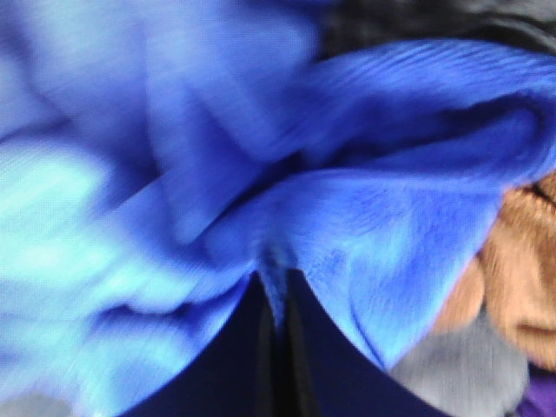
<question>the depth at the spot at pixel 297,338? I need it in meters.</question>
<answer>0.083 meters</answer>
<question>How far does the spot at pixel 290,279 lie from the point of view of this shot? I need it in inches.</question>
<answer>4.3 inches</answer>
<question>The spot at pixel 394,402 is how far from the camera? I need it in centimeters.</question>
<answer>6.2 centimeters</answer>
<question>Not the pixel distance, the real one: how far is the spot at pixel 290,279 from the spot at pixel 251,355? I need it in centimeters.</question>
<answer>3.5 centimeters</answer>
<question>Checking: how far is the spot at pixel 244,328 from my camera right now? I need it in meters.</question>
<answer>0.086 meters</answer>
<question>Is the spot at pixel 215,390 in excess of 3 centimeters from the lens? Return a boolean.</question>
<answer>true</answer>
